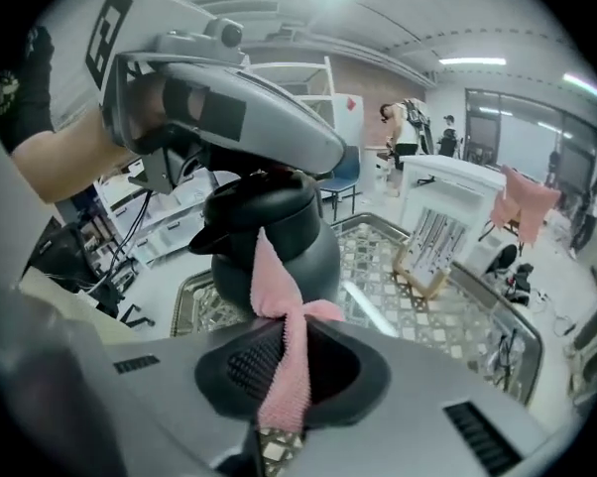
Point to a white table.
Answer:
(452, 187)

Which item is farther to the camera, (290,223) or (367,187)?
(367,187)

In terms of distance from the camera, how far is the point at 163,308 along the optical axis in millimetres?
1026

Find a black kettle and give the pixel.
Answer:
(273, 236)

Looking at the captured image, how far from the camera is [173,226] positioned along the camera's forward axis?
4.859 ft

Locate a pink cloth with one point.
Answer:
[277,285]

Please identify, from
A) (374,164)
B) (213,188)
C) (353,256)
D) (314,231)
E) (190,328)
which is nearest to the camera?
(314,231)

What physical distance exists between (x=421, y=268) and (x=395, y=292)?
0.223 ft

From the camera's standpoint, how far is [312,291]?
11.5 cm

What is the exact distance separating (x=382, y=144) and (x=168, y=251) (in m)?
4.344

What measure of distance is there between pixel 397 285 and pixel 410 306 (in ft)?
0.172

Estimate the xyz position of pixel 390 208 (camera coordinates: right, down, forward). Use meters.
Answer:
(1.274, -0.419, 1.889)

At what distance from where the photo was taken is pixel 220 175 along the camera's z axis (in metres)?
1.479

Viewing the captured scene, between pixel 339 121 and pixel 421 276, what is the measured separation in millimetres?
2165

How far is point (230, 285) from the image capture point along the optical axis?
106 millimetres

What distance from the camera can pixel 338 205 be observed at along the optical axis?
2.180 metres

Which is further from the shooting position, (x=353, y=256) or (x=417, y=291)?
(x=353, y=256)

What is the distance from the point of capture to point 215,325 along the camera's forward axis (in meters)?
0.246

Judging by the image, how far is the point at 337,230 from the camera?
0.443 metres

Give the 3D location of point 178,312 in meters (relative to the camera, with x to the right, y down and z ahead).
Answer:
(-0.272, 0.167, 0.261)
